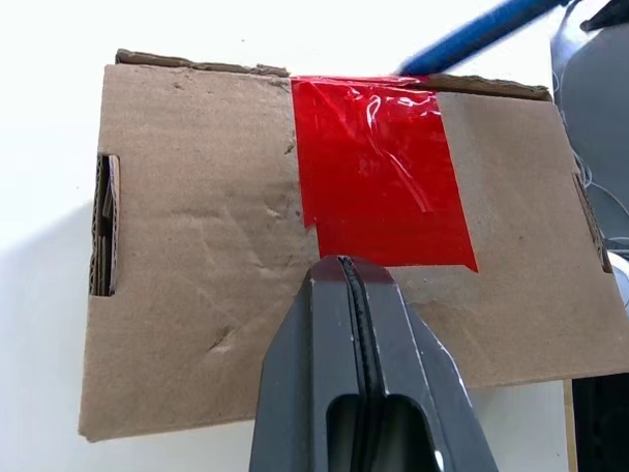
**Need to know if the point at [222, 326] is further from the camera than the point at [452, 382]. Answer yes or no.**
Yes.

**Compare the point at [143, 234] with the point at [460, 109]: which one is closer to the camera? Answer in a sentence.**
Between the point at [143, 234] and the point at [460, 109], the one more in the foreground is the point at [143, 234].

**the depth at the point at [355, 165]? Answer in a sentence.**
The estimated depth of the point at [355, 165] from the camera is 11.4 cm.

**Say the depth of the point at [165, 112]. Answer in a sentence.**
The z-distance from the camera to the point at [165, 112] is 10.4 cm.

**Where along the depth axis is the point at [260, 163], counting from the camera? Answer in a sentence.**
The point at [260, 163] appears at a camera distance of 10.7 cm.

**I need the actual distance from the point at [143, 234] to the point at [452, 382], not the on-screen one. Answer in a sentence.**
Taking depth into account, the point at [143, 234] and the point at [452, 382] are 7.2 cm apart.

